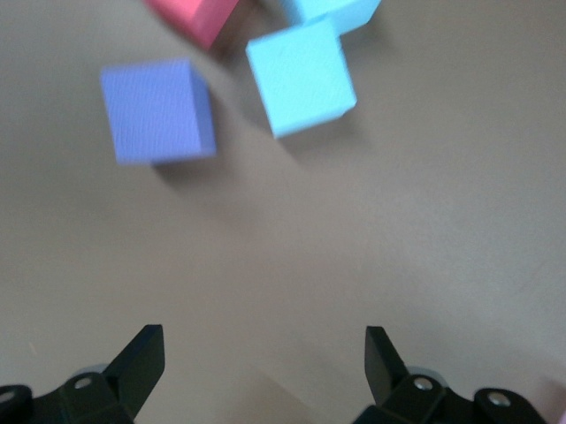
Tell me: left or right, which way does the pink block near (201, 19) have to move in this photo to be in line with the gripper?

right

To get to the pink block near (201, 19), what vertical direction in the photo does the purple block near (157, 102) need to move in?

up

Which way, left or right, should the light blue block near (297, 62) be dragged across the image to reach the pink block near (201, 19)?

left

The light blue block near (297, 62) is where the purple block near (157, 102) has to end up. Which way does it move, left or right?

right

If the gripper has to reach the light blue block near (297, 62), which way should it move vertically in the image, up or down?

up

Is a 0.2 metres forward movement of the gripper going to undershoot the pink block near (201, 19) with the fingertips?

no

